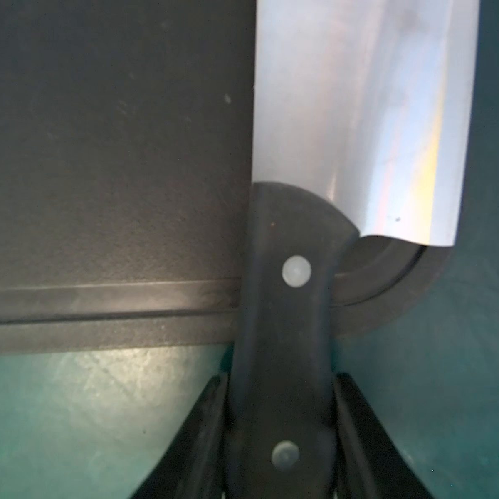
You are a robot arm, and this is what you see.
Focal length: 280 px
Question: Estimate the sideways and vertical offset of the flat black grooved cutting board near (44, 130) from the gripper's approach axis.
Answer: Left 7.0 cm, up 7.8 cm

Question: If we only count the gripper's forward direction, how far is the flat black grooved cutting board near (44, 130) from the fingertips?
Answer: 2.8 cm

